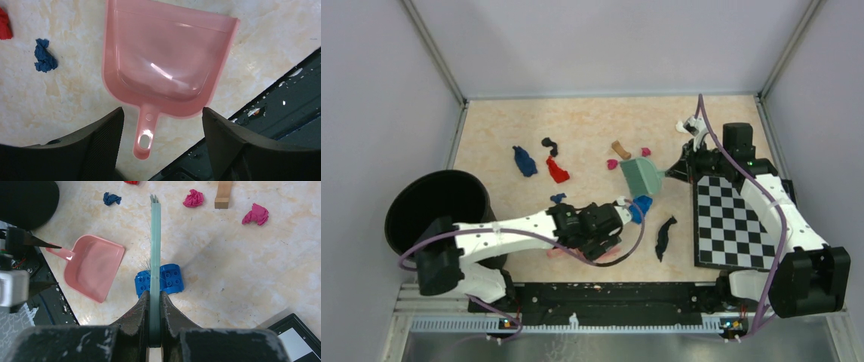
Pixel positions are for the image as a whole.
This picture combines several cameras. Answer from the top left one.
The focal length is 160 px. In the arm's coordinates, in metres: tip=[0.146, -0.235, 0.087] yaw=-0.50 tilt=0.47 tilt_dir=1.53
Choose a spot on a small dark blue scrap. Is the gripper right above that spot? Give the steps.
Small dark blue scrap: at (45, 60)
Spot straight below the gripper: (176, 80)
Error right in the picture ≈ -0.186 m
Error up in the picture ≈ 0.021 m
Picture right, in the arm's axes = (cos(yaw), sin(yaw)) = (cos(-0.50), sin(-0.50)) = (0.878, -0.479)
Picture up, in the arm's axes = (-sin(yaw), cos(yaw)) = (0.479, 0.878)
Move = error right × picture right + error up × picture up = -0.186 × (0.878, -0.479) + 0.021 × (0.479, 0.878) = (-0.153, 0.108) m
Target = tip + move = (0.146, -0.235) + (-0.153, 0.108) = (-0.007, -0.127) m
Distance to move = √((-0.153)² + 0.108²) = 0.187 m
Lined up (within 0.02 m)? 0.187 ≥ 0.02, so no
